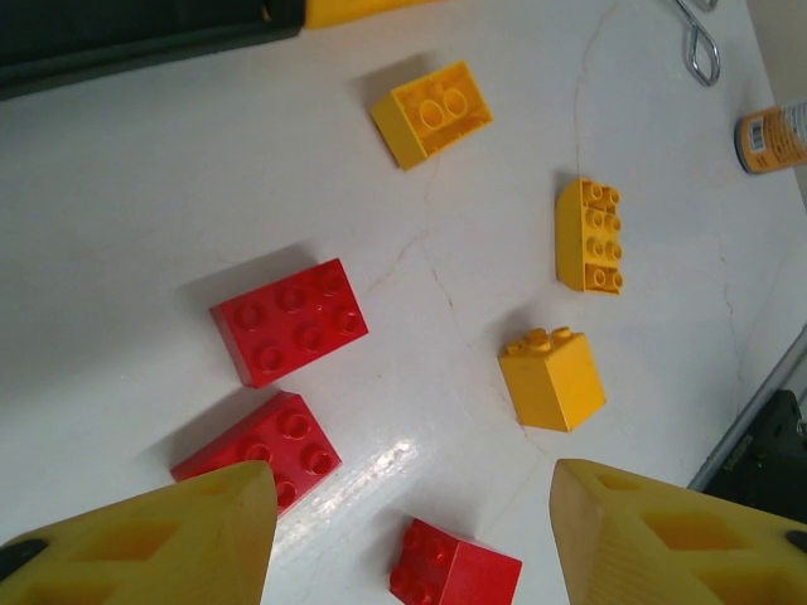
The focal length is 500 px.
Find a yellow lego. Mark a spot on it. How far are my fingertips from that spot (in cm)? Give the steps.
Where the fingertips would meet: at (412, 486), depth ≈ 9.4 cm
Yellow lego: at (435, 110), depth ≈ 21.9 cm
Ahead = object depth - fingertip depth = 21.9 - 9.4 = 12.5 cm
Right of the fingertips ≈ 1.2 cm
Down from the fingertips ≈ -12.0 cm
Total distance = √(ahead² + right² + down²) = √(12.5² + 1.2² + (-12.0)²) = 17.4 cm
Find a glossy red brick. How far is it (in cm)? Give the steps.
Position in the image: (290, 322)
Edges: (230, 350), (353, 297)
Size in pixels = √((353 - 230)² + (350 - 297)²) = 134 px
True size ≈ 4.8 cm
Distance = focal length · true size / size in pixels = 500 · 4.8 / 134 = 17.9 cm
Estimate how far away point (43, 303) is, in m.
0.154
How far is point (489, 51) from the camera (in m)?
0.269
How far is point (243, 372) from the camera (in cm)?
17.5
